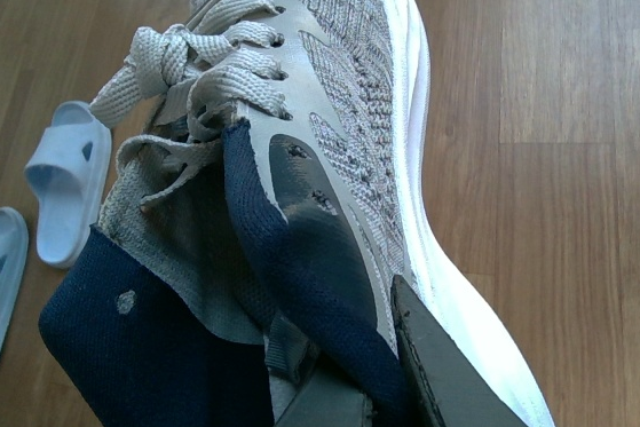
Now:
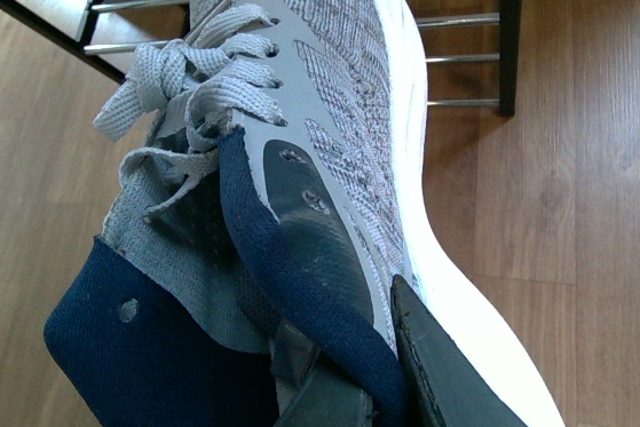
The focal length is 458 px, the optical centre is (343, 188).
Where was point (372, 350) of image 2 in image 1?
on the gripper
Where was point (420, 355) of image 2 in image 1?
on the gripper
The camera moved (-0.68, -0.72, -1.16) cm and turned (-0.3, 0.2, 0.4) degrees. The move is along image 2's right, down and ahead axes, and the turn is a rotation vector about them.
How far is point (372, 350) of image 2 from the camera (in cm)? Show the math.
Same point in image 1: it moves with the camera, so can't triangulate
Estimated depth ≈ 6.6 cm
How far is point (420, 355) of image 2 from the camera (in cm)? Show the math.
Same point in image 1: it moves with the camera, so can't triangulate
Estimated depth ≈ 7.1 cm
